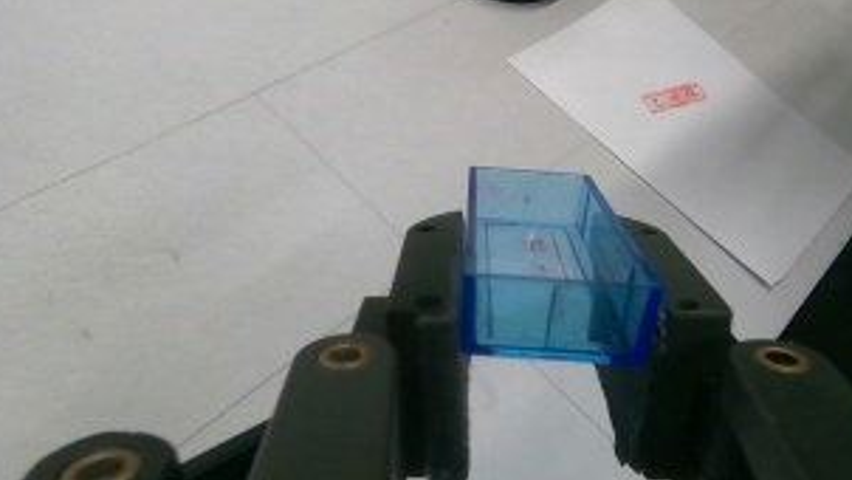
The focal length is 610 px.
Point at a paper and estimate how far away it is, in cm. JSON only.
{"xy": [636, 72], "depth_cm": 28.5}
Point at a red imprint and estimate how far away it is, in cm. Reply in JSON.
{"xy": [664, 100], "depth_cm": 28.1}
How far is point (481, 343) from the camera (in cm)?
9.2
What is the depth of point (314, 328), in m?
0.188
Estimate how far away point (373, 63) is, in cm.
24.6
